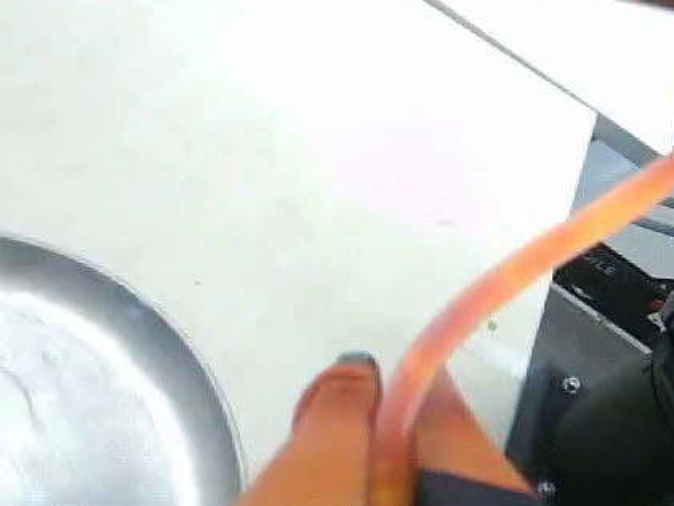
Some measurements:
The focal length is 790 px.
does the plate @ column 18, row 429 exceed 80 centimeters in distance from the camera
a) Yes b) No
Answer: b)
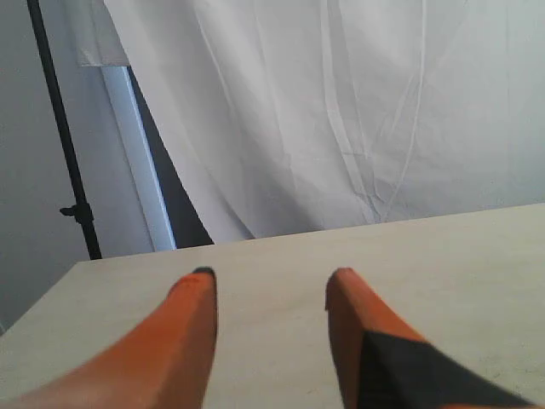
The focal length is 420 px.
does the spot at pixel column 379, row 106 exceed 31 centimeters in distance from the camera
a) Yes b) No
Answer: a)
